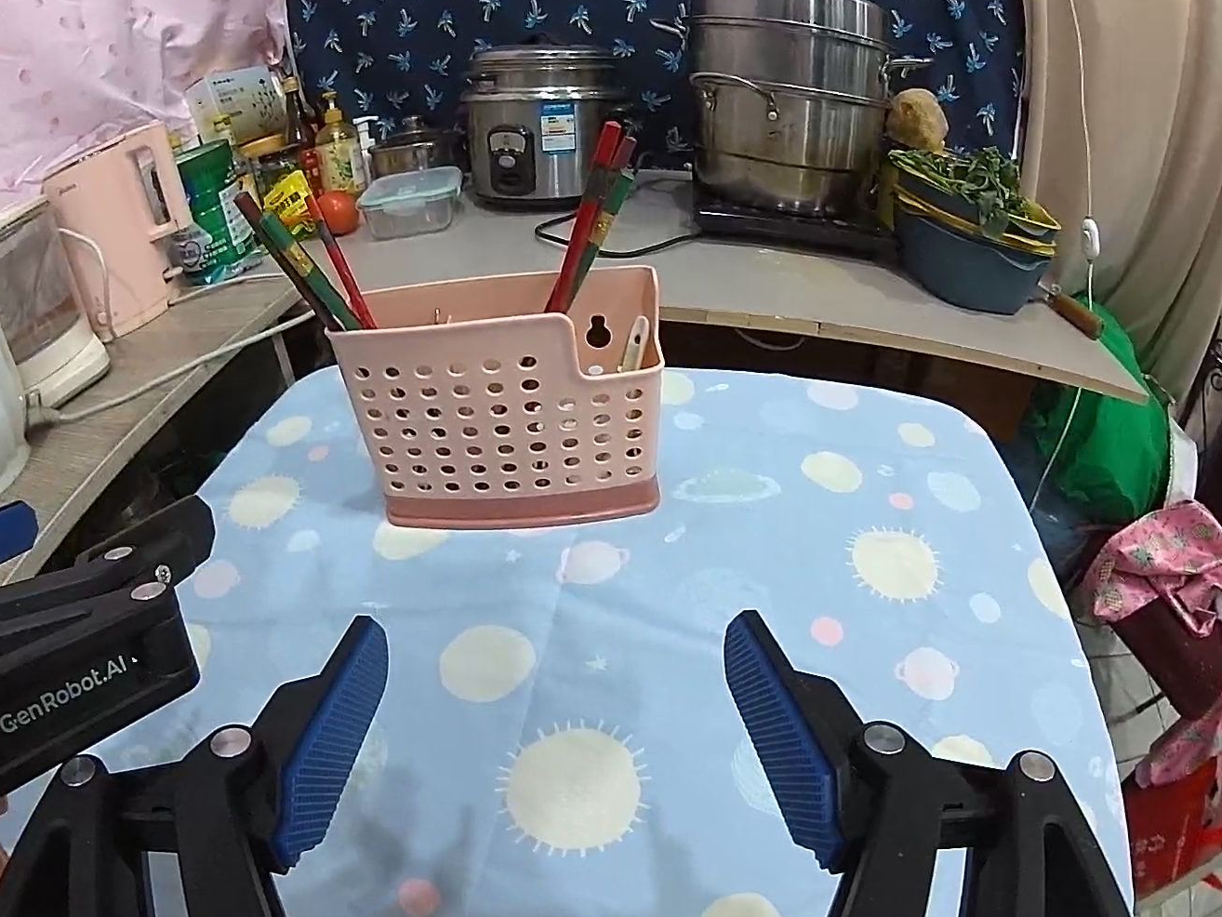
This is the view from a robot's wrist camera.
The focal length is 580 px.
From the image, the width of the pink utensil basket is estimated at 0.180 metres.
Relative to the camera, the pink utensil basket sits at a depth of 0.324 metres.
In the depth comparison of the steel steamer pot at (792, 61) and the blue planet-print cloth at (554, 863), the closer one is the blue planet-print cloth.
